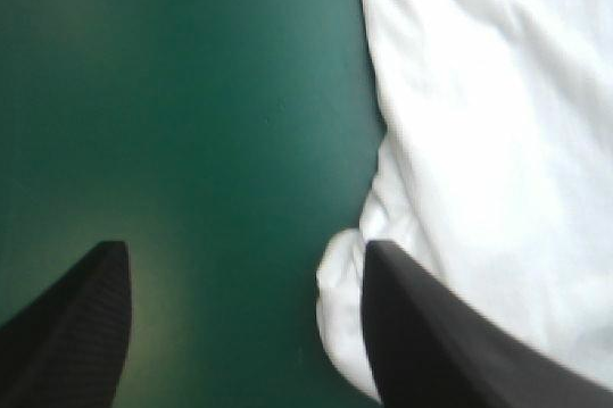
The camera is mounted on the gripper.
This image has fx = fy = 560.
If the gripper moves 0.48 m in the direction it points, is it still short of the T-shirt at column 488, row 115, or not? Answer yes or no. no
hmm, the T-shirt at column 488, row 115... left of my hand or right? right
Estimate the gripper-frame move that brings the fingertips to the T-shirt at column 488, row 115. right: 0.136 m, down: 0.031 m and forward: 0.195 m
